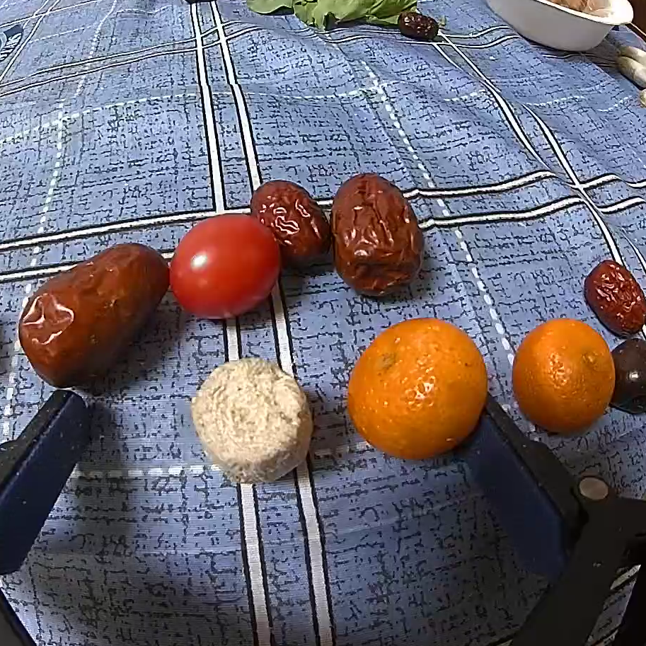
Width-wise, the tomato at (224, 266) comes in at 3.1 cm.
The pale round cake at (252, 419) appears at a camera distance of 8.3 cm.
A string stretched from the pale round cake at (252, 419) to the orange at (417, 388) would measure 3.6 cm.
From the lens, the tomato at (224, 266) is about 11.4 cm away.
Relative to the camera, the orange at (417, 388) sits at a depth of 8.9 cm.
